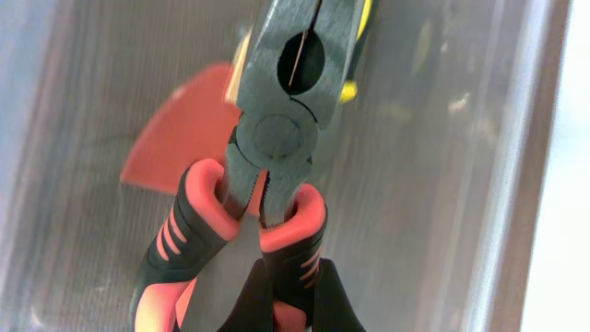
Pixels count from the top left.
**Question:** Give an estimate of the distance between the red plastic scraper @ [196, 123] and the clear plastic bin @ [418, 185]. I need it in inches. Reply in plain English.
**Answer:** Roughly 6.7 inches in a straight line.

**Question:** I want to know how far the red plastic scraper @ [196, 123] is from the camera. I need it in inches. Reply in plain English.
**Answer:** Approximately 5.8 inches.

